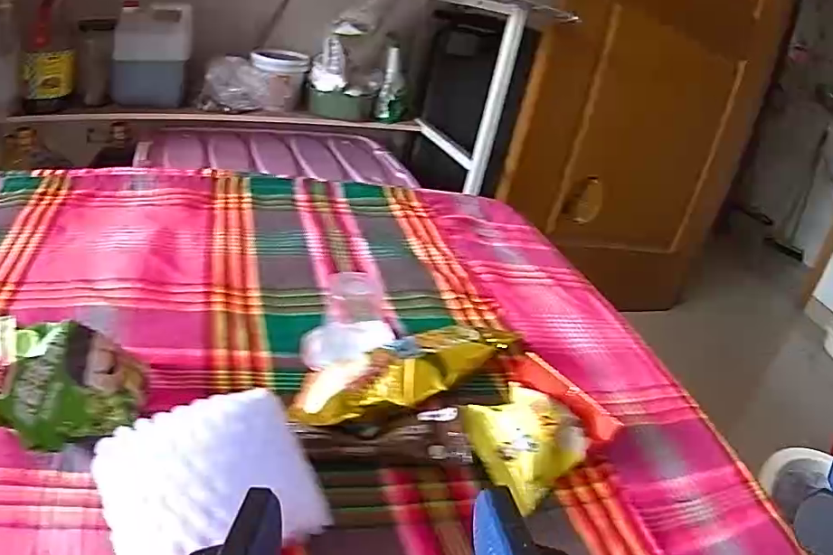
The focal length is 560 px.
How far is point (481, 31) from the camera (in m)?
1.172
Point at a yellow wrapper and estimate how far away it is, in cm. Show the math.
Pixel: (519, 437)
Opposite edges: (485, 471), (560, 403)
Size in pixels = √((560 − 485)² + (471 − 403)²) = 101 px
Real size ≈ 4.3 cm
Distance = focal length × real size ÷ size in pixels = 560 × 4.3 ÷ 101 = 23.8 cm
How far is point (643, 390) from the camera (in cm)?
30.2
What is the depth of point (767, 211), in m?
2.737
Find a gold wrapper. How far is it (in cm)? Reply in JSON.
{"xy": [402, 370], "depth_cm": 24.2}
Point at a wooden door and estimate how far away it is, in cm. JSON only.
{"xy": [673, 8], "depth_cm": 92.6}
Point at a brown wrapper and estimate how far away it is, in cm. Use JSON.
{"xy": [383, 437], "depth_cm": 22.2}
